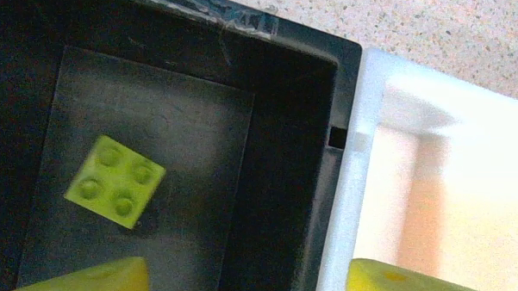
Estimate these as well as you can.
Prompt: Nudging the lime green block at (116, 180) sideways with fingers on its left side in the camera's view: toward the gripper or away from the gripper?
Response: Toward the gripper.

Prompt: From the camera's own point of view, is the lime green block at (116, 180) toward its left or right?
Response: Left.

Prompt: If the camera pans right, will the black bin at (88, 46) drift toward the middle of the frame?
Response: No.

